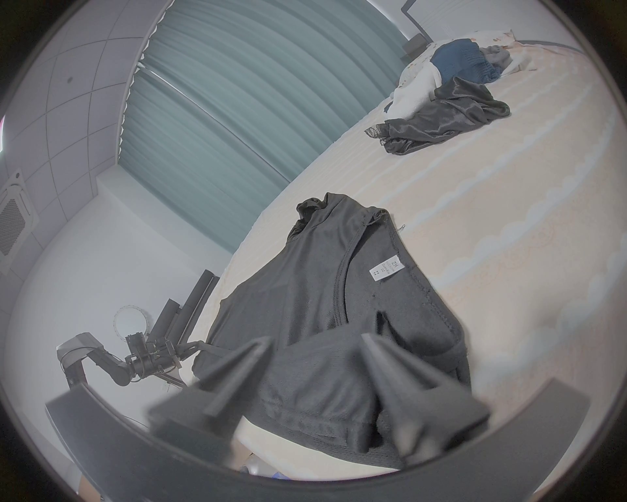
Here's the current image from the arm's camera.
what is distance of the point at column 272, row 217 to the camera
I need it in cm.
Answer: 90.6 centimetres.
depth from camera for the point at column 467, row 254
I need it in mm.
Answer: 105 millimetres.
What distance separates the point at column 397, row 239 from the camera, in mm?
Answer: 171 millimetres.
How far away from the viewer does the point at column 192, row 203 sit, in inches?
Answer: 78.5 inches.
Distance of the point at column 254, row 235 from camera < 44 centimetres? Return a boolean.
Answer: False
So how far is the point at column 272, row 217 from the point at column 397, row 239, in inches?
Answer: 32.2 inches.
